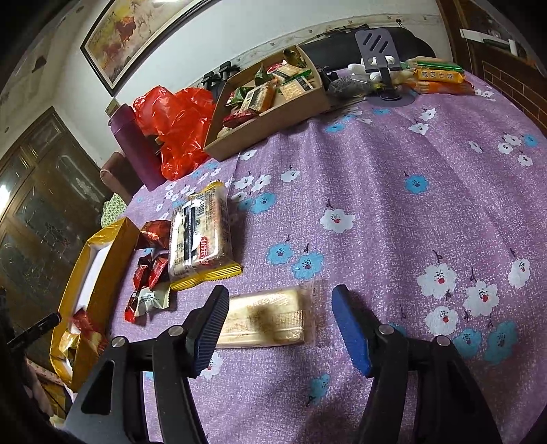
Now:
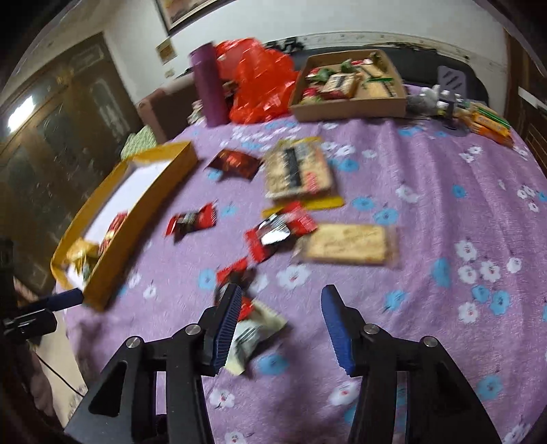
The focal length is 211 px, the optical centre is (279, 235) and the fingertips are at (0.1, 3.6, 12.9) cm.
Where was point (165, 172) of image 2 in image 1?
[109, 256]
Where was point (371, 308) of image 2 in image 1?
[292, 399]
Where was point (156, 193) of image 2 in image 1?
[107, 279]
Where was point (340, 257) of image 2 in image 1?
[246, 342]
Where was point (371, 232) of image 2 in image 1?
[281, 302]
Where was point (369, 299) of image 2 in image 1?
[287, 389]
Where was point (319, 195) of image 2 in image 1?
[212, 266]
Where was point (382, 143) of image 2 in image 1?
[305, 154]
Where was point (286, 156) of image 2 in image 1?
[185, 219]
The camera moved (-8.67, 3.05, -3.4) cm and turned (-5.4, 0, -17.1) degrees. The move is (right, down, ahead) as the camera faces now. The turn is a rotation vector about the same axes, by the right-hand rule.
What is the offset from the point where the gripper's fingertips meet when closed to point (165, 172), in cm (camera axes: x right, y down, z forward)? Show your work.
Same point in image 1: (109, 256)
Lens distortion: too large to triangulate
Estimated depth ≈ 27.9 cm
Right of the camera ≈ -17.4 cm
Down from the camera ≈ -9.6 cm
From the fingertips = (right, down, depth) - fingertips = (-17.4, -9.6, 27.9) - (0.1, 3.6, 12.9) = (-17.5, -13.2, 15.0) cm
Between the fingers? no
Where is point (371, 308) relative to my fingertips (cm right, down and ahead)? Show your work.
Same point in image 1: (292, 399)
Lens distortion: too large to triangulate
Estimated depth ≈ 13.6 cm
Right of the camera ≈ 6.7 cm
Down from the camera ≈ 5.3 cm
From the fingertips = (right, down, depth) - fingertips = (6.7, 5.3, 13.6) - (0.1, 3.6, 12.9) = (6.6, 1.7, 0.7) cm
Between the fingers? no
